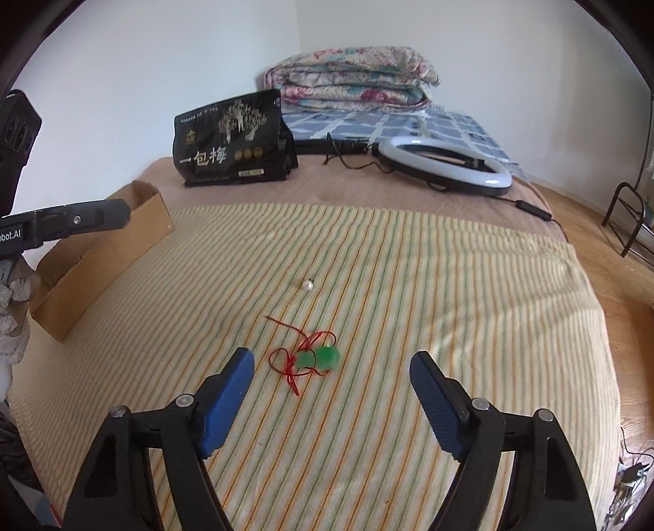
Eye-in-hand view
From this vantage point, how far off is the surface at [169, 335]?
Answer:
Close to 186 millimeters.
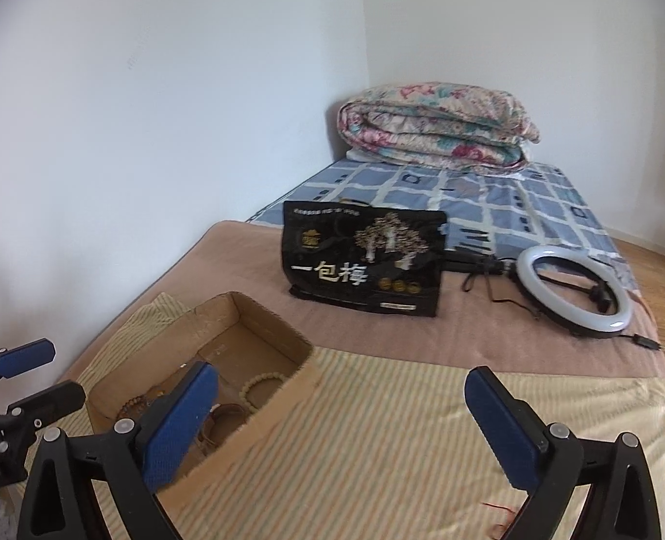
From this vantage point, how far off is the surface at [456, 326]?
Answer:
Close to 393 millimeters.
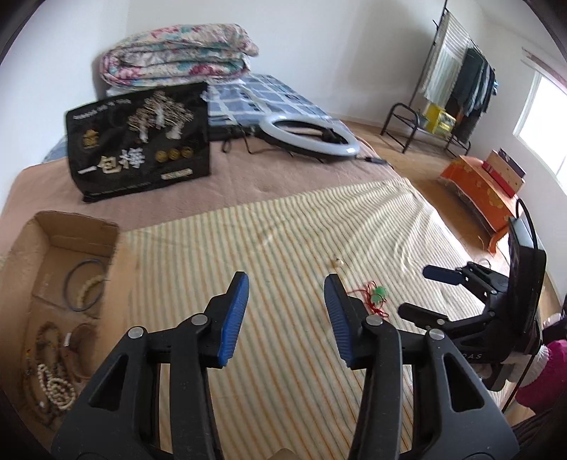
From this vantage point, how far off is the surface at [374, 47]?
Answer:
Close to 1296 millimeters.
